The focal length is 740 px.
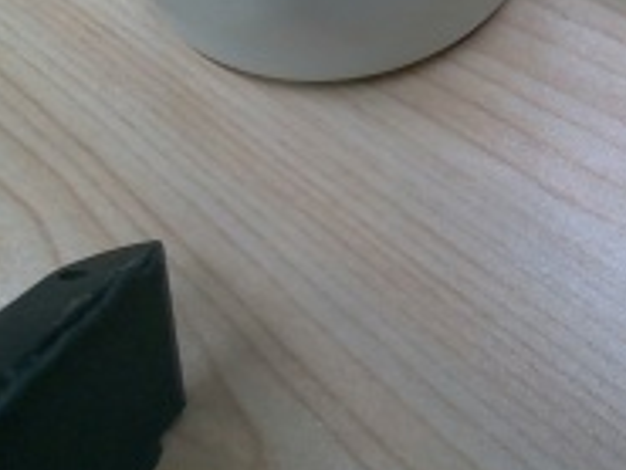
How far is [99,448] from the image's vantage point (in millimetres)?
72

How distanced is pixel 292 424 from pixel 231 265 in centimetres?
2.5

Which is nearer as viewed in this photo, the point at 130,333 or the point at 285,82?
the point at 130,333

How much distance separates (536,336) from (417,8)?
50 mm

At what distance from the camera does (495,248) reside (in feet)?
0.34

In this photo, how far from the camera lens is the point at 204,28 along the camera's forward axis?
0.11 meters

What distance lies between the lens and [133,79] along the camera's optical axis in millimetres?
126

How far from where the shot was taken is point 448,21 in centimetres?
11.0

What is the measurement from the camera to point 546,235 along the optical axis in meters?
0.10

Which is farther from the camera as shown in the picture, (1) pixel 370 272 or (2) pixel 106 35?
(2) pixel 106 35

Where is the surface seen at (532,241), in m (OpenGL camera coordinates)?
(0.031, -0.001, -0.102)

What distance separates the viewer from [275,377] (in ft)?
0.33

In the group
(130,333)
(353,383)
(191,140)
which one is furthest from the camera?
(191,140)

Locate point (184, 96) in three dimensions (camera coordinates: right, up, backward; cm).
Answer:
(-2.0, 2.2, -12.3)

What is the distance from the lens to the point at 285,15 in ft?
0.34

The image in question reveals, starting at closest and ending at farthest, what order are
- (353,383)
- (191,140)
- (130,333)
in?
(130,333), (353,383), (191,140)

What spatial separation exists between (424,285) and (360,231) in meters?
0.01

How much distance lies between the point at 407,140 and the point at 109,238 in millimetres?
45

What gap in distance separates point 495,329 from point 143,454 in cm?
4.6

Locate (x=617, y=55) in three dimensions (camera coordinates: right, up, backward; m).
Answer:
(0.049, 0.029, -0.112)

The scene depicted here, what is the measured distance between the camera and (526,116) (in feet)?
0.36

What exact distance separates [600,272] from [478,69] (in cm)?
3.9

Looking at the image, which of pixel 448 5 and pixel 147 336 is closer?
pixel 147 336
